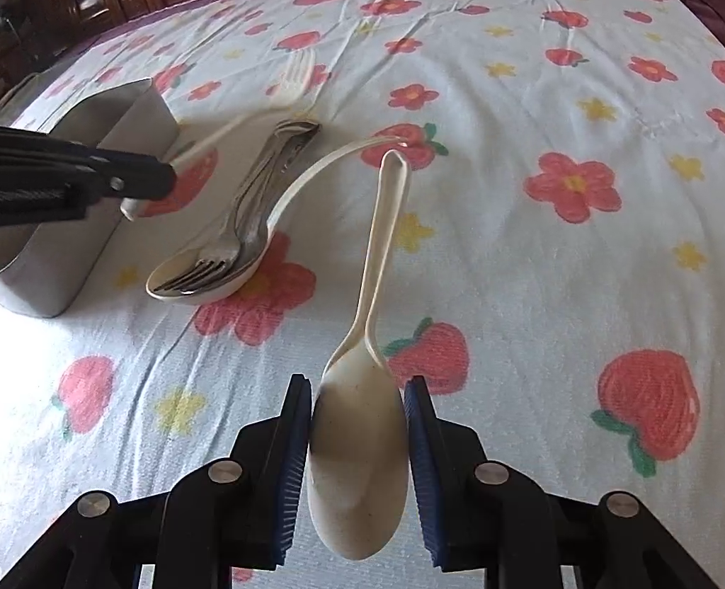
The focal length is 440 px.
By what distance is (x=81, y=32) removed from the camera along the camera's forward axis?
53.45 inches

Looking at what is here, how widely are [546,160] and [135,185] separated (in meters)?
0.22

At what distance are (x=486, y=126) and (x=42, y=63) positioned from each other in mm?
2031

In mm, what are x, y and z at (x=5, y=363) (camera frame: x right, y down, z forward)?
(-254, 51, 231)

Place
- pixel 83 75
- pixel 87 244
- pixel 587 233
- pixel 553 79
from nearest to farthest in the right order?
pixel 587 233 < pixel 87 244 < pixel 553 79 < pixel 83 75

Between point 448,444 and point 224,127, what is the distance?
1.035ft

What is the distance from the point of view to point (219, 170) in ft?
0.94

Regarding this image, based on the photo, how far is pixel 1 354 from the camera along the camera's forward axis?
0.24m

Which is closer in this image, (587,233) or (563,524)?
(563,524)

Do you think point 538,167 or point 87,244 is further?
point 87,244

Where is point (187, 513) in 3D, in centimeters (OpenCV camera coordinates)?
(-3.0, 3.8, 6.4)

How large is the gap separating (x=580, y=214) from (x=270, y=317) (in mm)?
166

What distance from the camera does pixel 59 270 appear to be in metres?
0.23

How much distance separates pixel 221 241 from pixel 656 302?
222mm

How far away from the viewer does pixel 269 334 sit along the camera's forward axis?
202 mm

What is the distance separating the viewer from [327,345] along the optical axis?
193 millimetres

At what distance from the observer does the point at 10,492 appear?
17.4 centimetres

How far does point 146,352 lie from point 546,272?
20.5 centimetres

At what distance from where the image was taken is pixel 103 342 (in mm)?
221

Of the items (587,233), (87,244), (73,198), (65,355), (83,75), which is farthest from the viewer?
(83,75)

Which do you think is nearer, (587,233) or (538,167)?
(587,233)

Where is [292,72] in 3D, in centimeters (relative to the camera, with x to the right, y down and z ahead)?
(-6.3, -20.0, 35.4)

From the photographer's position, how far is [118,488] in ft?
0.56
